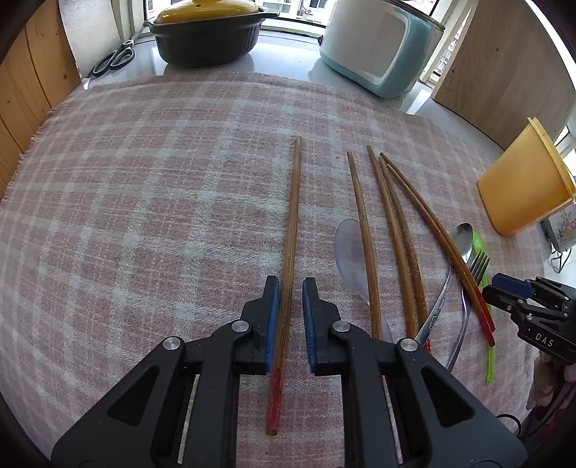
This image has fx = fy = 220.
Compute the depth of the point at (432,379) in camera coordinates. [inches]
1.8
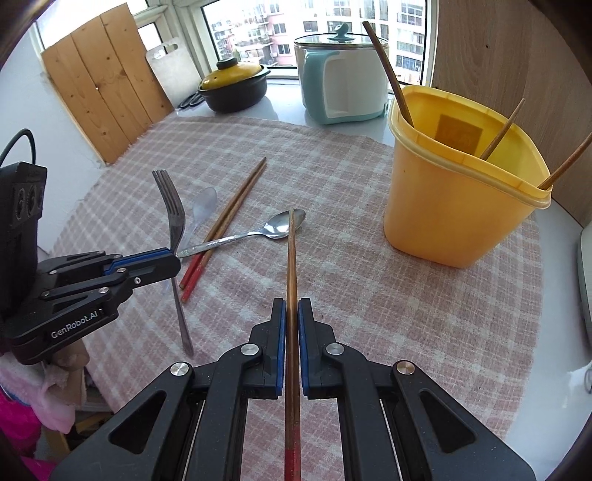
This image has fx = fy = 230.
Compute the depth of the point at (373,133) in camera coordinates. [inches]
13.0
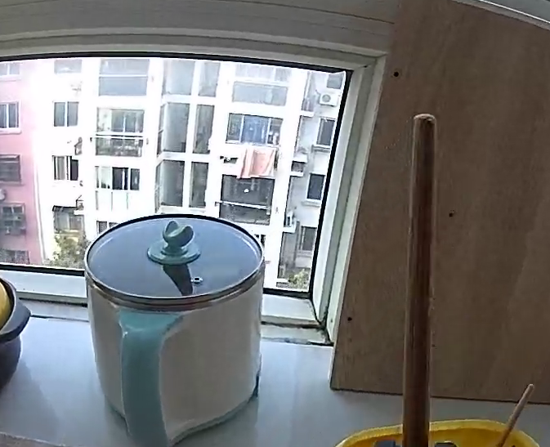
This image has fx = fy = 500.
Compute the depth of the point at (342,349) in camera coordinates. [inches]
19.8
